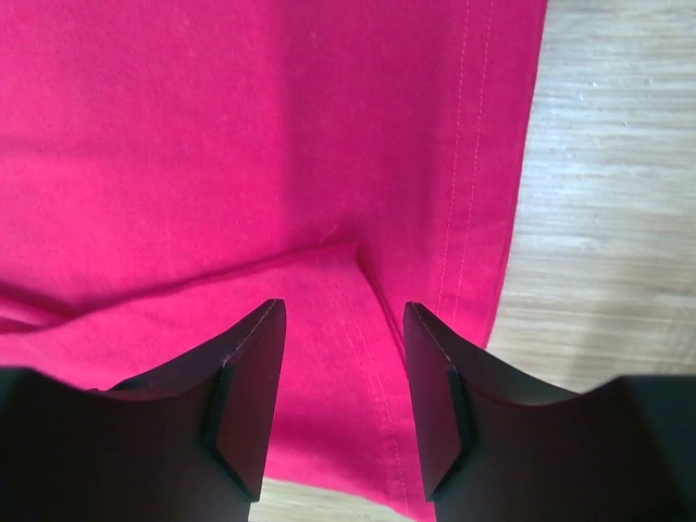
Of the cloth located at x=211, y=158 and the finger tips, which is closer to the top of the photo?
The cloth located at x=211, y=158

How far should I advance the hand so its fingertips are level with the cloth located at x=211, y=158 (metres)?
Approx. 0.054m

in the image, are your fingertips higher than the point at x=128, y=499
Yes

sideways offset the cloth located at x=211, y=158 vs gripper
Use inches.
2.0in to the left

